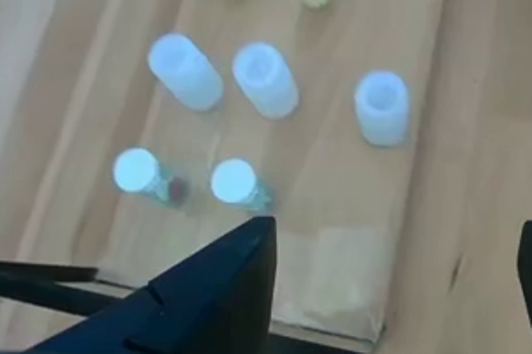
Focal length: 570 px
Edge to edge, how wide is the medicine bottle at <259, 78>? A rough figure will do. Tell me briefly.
roughly 3 cm
